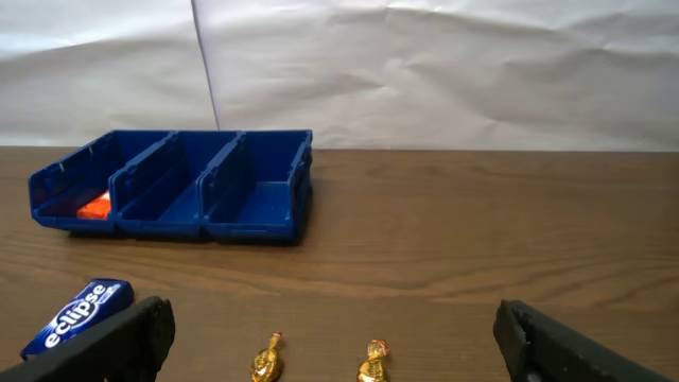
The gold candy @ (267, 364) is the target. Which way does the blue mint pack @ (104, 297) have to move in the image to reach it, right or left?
right
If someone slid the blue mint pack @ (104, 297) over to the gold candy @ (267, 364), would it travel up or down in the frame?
down
